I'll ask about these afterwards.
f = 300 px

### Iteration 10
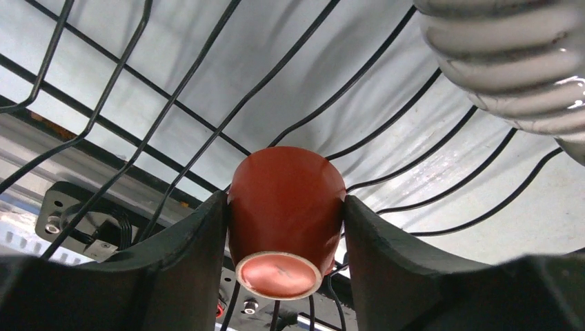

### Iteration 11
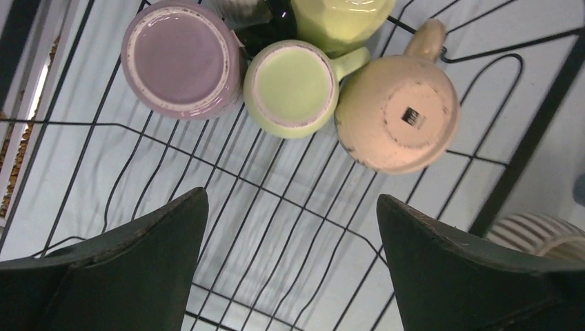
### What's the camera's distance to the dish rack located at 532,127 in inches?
Roughly 7.5 inches.

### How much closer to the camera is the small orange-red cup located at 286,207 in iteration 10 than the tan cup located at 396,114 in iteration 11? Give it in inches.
3.9 inches.

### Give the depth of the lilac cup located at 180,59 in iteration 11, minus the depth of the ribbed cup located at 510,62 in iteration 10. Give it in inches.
5.8 inches.

